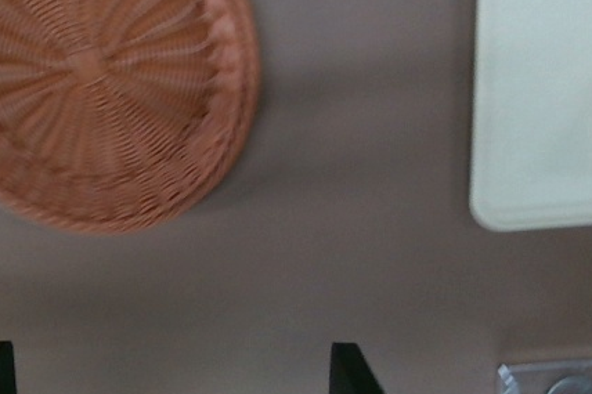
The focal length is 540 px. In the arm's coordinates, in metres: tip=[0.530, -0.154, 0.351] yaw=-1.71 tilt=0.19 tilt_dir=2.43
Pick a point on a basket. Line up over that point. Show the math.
Basket: pixel (82, 33)
Going straight down, the gripper lands at: (237, 125)
Offset right in the picture: about -0.138 m
Offset up in the picture: about 0.072 m
Picture right, in the arm's axes = (cos(yaw), sin(yaw)) = (cos(-1.71), sin(-1.71)) = (-0.139, -0.990)
Picture up, in the arm's axes = (-sin(yaw), cos(yaw)) = (0.990, -0.139)
Move = offset right * picture right + offset up * picture up = -0.138 * (-0.139, -0.990) + 0.072 * (0.990, -0.139) = (0.090, 0.127) m
New position = tip + move = (0.530, -0.154) + (0.090, 0.127) = (0.620, -0.027) m
Length of the move = sqrt(0.090^2 + 0.127^2) = 0.156 m
Lined up already (within 0.02 m)? 0.156 >= 0.02, so no
